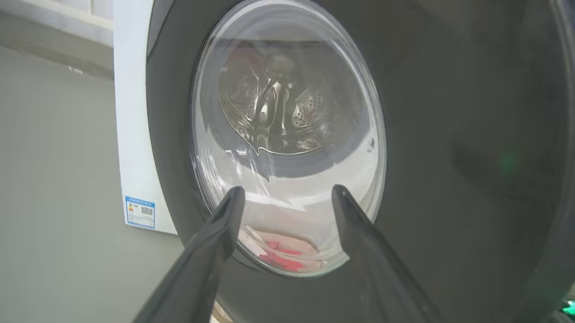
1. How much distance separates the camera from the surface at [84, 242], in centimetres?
54.2 cm
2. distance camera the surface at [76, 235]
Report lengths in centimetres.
54.7 cm
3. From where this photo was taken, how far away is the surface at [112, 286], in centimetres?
50.1 cm
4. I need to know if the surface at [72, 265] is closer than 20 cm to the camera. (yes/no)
No
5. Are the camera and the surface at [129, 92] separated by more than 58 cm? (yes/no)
No
